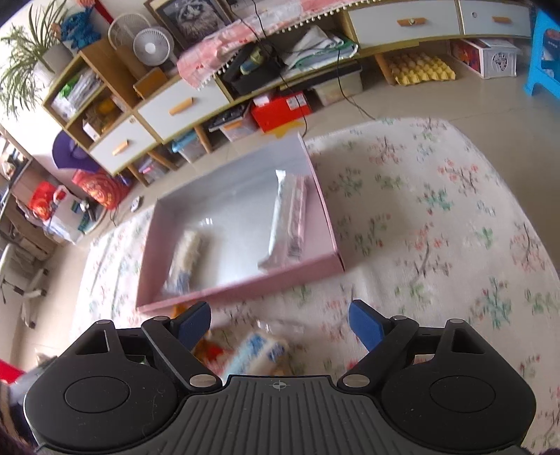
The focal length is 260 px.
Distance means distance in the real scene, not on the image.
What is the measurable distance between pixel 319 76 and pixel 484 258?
3.029 feet

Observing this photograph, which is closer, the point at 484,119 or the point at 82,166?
the point at 484,119

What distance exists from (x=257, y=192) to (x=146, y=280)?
19.9 cm

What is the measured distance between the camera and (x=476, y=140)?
2.010 ft

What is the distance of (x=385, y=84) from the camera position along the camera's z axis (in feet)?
3.006

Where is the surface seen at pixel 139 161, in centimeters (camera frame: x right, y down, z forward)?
(-74.5, -42.3, 118.9)

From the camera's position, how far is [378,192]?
0.287 metres

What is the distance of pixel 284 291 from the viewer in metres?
0.272

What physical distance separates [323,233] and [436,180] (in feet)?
0.494

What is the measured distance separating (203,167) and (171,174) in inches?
9.38

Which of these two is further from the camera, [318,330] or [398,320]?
[318,330]

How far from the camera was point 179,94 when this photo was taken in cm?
87.0

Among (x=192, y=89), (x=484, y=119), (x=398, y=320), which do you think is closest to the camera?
(x=398, y=320)

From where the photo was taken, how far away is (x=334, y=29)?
0.783m

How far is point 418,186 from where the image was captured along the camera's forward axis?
26.8 cm

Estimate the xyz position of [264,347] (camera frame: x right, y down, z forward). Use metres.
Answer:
(-0.014, 0.094, 0.220)

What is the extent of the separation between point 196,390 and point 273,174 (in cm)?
34.9

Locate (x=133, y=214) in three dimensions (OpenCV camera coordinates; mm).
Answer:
(-772, -146, 1218)

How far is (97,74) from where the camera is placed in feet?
2.302

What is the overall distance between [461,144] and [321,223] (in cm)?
22.2

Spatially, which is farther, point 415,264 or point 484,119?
point 484,119

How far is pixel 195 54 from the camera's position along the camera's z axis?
2.558 feet

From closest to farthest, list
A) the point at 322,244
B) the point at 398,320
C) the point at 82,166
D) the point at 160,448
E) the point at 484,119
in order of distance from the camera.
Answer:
the point at 160,448 → the point at 398,320 → the point at 322,244 → the point at 484,119 → the point at 82,166
